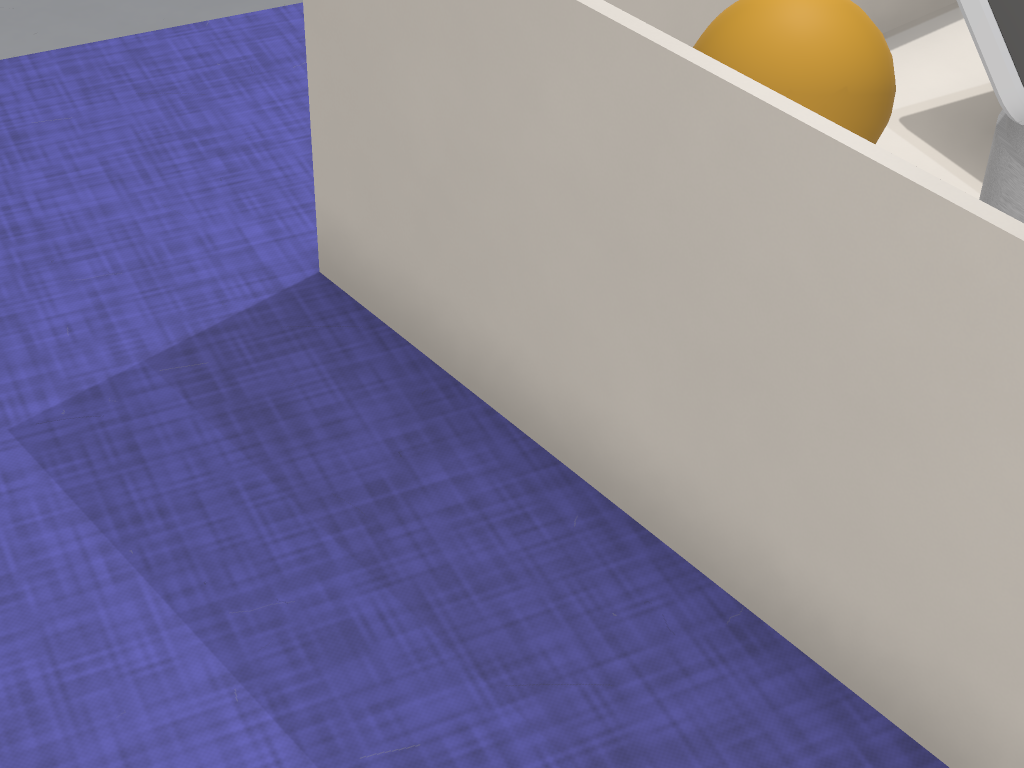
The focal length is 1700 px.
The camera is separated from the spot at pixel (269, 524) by 553 mm.
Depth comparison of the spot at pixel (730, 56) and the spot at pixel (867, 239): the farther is the spot at pixel (730, 56).
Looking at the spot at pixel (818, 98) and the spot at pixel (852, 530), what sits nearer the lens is the spot at pixel (852, 530).
